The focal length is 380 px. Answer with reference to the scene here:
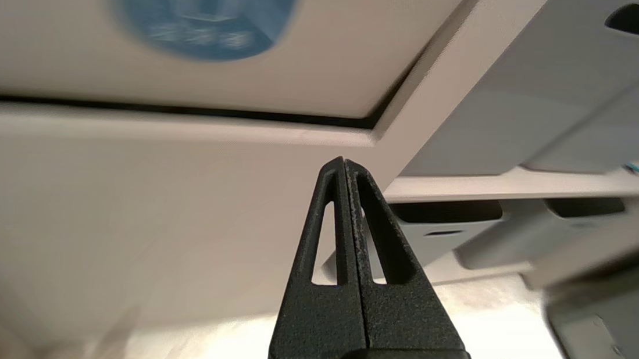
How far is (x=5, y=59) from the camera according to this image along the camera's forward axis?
0.215 metres

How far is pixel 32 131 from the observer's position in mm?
249

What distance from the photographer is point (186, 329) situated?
28.66 inches

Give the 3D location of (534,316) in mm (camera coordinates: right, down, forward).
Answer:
(578, 370, 1023)

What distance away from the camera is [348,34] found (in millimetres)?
258

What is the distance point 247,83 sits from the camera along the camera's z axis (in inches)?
11.02

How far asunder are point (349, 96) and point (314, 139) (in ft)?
0.159

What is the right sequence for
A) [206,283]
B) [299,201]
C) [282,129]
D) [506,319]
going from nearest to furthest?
[282,129] → [299,201] → [206,283] → [506,319]

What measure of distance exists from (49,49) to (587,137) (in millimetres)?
644

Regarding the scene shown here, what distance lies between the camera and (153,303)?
0.578 m

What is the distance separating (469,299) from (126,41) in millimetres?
996

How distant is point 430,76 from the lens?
0.299 m

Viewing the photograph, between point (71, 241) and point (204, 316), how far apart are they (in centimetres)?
38.3

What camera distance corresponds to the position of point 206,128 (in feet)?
0.973

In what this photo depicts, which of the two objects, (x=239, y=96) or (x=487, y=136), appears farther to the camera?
(x=487, y=136)

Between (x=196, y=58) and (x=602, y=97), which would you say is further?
(x=602, y=97)

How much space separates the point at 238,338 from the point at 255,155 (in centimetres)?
55.4

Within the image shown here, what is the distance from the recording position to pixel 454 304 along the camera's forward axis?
965 mm

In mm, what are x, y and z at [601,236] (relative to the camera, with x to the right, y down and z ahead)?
(668, 136, 907)

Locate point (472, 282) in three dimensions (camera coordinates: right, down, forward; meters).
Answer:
(0.408, 0.277, 1.022)

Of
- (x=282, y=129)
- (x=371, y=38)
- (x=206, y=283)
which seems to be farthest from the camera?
(x=206, y=283)

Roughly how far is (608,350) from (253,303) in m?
0.837

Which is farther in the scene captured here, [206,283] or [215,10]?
[206,283]
